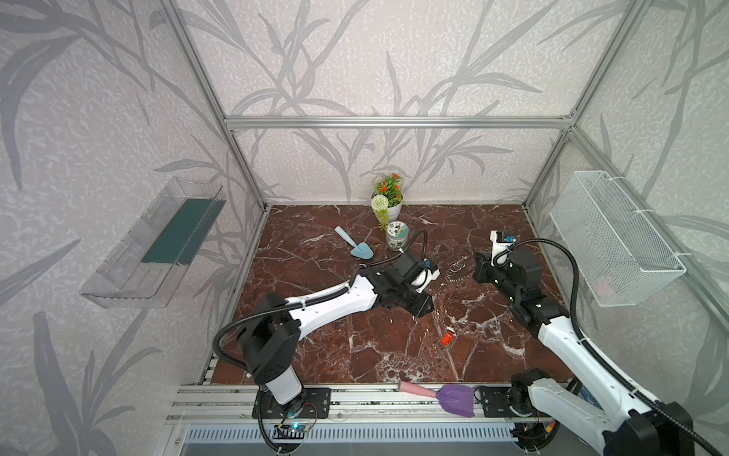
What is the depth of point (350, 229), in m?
1.16
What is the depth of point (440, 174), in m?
1.19
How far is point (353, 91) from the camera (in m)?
0.92
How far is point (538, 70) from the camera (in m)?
0.87
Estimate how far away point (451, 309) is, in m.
0.93
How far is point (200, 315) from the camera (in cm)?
87.5
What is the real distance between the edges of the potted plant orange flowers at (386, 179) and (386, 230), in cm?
20.0
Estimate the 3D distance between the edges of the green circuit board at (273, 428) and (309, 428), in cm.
9.0
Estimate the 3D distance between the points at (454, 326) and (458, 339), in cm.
4.0
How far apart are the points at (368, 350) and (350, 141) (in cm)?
73.1
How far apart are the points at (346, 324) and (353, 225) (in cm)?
42.1
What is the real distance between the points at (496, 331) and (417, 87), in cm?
82.1
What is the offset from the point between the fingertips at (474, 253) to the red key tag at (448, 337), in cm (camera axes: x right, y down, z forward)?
-6.3, 26.4, 5.2
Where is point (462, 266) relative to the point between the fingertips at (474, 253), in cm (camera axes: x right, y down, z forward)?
-3.2, 4.0, 1.7
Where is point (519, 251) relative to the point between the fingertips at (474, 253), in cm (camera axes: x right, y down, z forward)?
4.4, -2.1, -18.1
